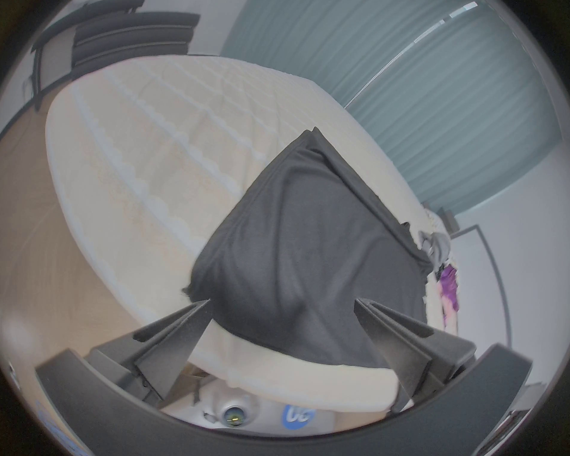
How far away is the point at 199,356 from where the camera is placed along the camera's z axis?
0.092m

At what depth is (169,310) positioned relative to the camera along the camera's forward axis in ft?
0.314

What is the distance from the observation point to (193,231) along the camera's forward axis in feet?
0.425

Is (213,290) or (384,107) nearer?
(213,290)

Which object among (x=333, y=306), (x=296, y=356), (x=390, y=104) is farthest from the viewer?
(x=390, y=104)

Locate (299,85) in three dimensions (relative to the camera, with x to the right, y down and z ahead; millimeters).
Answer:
(68, -687, 579)

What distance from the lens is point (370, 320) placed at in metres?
0.068

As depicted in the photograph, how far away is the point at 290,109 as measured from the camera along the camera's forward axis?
354mm

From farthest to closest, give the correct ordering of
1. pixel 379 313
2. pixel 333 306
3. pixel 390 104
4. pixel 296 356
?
pixel 390 104, pixel 333 306, pixel 296 356, pixel 379 313

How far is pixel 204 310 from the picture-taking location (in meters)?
0.083

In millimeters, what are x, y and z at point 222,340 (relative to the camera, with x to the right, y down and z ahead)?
(-51, 93, 105)

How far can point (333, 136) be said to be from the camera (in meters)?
0.429

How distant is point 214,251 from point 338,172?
283 millimetres

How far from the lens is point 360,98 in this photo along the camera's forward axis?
1.043m

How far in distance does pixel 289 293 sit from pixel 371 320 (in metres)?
0.091

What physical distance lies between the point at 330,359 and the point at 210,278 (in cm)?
15.5

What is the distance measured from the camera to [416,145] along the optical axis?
107.4 centimetres

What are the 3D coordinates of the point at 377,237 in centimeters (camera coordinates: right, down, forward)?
(19.3, 1.9, 29.5)

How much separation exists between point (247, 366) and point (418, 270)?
0.529 metres

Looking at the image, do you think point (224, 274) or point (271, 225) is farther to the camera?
point (271, 225)

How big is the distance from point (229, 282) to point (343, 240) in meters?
0.175

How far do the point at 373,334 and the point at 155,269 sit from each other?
15.8 centimetres

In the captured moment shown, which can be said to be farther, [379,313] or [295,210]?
[295,210]
